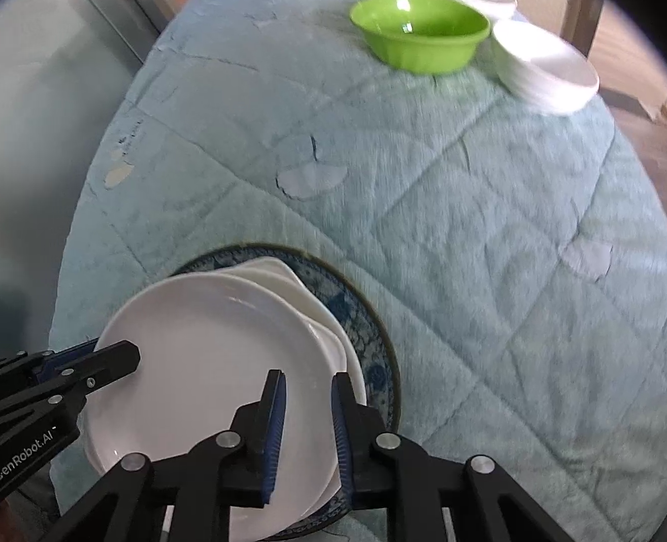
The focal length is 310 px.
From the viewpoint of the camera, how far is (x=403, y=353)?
0.528 ft

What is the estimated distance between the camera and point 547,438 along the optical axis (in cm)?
12.7

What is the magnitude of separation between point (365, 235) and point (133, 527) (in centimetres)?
17.9

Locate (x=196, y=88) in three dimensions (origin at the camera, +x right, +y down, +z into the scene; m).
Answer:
(-0.152, -0.217, 0.290)

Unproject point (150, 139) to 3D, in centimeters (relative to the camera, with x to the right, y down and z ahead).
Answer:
(-19.3, -14.8, 27.3)

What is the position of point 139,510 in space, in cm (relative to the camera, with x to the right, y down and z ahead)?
(-4.0, 4.9, 4.1)

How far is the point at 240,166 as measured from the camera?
8.99 inches

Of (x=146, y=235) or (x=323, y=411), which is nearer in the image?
(x=323, y=411)

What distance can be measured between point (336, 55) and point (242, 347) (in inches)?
11.35

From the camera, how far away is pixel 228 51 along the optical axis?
30.9 centimetres

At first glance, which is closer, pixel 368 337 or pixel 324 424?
pixel 324 424

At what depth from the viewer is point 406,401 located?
5.98 inches

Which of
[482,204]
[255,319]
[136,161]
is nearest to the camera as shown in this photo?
[255,319]

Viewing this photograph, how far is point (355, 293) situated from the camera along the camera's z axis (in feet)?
0.535

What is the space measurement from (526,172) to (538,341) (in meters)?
0.118

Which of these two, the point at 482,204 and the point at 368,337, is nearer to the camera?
the point at 368,337

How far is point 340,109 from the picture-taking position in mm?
231

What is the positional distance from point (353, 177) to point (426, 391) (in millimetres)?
142

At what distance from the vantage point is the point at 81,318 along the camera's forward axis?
21.0cm

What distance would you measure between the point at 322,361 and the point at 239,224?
0.396 ft

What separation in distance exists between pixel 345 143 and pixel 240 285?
133 mm

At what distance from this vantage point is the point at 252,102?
0.840 ft

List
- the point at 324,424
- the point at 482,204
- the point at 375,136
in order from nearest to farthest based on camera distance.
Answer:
1. the point at 324,424
2. the point at 482,204
3. the point at 375,136
